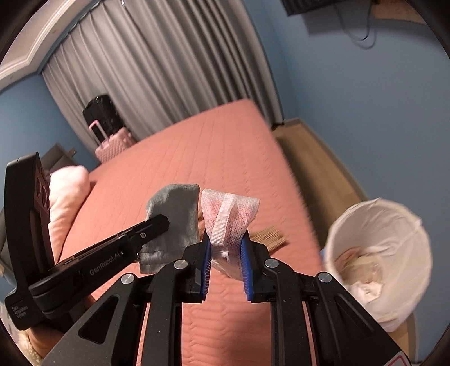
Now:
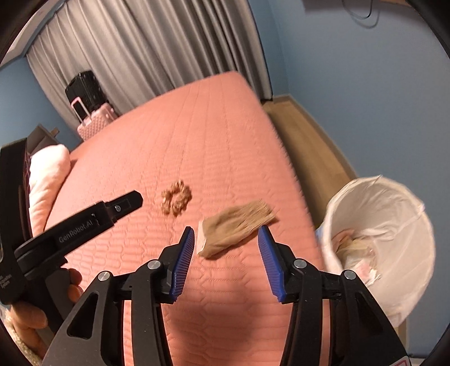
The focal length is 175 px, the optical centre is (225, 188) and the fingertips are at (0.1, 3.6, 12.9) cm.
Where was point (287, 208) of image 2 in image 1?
[296, 233]
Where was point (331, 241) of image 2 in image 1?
[333, 259]
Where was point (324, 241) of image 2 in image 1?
[326, 259]
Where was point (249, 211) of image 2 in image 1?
[263, 236]
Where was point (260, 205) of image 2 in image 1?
[273, 231]
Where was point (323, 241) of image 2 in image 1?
[326, 258]
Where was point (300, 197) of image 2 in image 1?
[308, 222]
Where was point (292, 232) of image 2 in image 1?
[300, 253]
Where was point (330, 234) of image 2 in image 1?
[332, 252]
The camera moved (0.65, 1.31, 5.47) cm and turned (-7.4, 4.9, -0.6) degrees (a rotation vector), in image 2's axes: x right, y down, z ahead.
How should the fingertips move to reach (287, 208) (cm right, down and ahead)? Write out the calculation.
In image 1: (296, 233)
Lens distortion: too large to triangulate
Depth by eye ≈ 28.3 cm
Right of the camera ≈ 10.5 cm
Down from the camera ≈ 3.4 cm
From the fingertips = (right, down, depth) − fingertips = (10.5, 3.4, 28.3) − (0.1, 3.6, 12.9) = (10.4, -0.2, 15.4) cm
If I closed now, would that point be between the fingertips? no
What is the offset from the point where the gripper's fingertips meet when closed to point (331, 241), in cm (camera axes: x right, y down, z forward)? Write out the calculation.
In image 1: (333, 259)
Lens distortion: too large to triangulate
Depth by eye ≈ 20.8 cm
Right of the camera ≈ 15.1 cm
Down from the camera ≈ 7.6 cm
From the fingertips = (right, down, depth) − fingertips = (15.1, 7.6, 20.8) − (0.1, 3.6, 12.9) = (15.0, 4.0, 7.9) cm
If I closed now, would that point be between the fingertips? no
